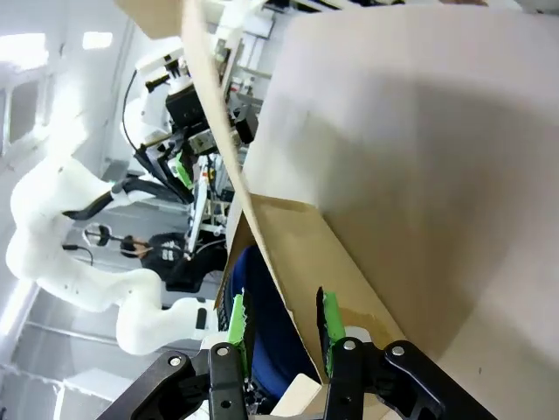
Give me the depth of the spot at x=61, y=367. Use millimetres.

2703 millimetres

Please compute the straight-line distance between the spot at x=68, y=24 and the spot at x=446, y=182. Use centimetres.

367.4 centimetres

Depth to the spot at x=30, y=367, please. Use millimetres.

2471 millimetres

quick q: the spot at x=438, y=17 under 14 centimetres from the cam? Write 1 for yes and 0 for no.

0

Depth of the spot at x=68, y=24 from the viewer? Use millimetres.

2290 millimetres

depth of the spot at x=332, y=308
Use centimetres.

13.2 centimetres

